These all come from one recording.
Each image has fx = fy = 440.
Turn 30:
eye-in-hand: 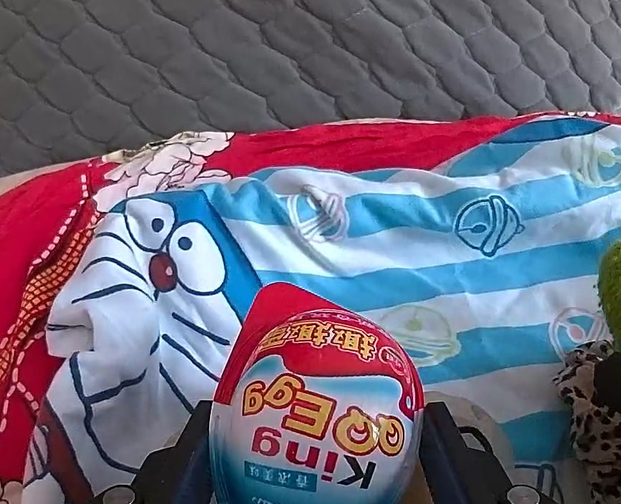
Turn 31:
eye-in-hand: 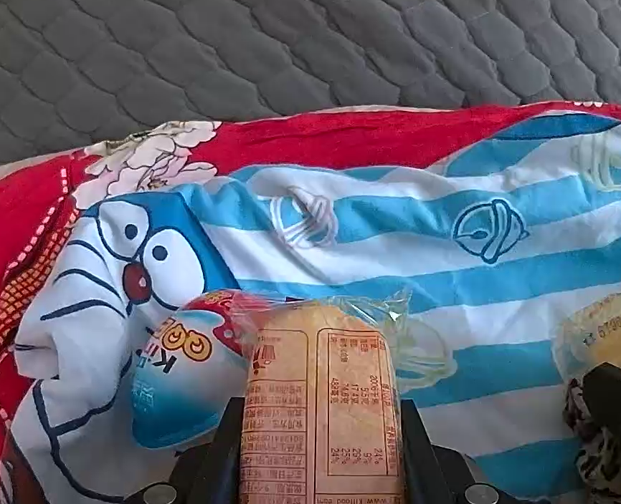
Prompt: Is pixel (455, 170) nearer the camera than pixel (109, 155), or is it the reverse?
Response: pixel (455, 170)

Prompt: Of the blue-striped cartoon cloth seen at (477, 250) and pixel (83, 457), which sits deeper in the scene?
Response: blue-striped cartoon cloth seen at (477, 250)

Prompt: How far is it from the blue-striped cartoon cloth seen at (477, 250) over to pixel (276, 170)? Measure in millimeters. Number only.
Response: 99

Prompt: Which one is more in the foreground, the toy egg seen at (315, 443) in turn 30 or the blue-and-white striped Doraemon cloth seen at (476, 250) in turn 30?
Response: toy egg

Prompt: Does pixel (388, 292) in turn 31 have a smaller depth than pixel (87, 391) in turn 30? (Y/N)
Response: N

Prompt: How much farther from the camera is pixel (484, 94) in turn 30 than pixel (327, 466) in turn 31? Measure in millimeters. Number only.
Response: 331

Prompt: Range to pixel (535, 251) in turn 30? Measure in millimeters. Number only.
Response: 204

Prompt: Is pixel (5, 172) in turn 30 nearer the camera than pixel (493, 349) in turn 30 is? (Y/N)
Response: N

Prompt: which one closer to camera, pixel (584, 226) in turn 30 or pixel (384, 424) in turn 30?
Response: pixel (384, 424) in turn 30

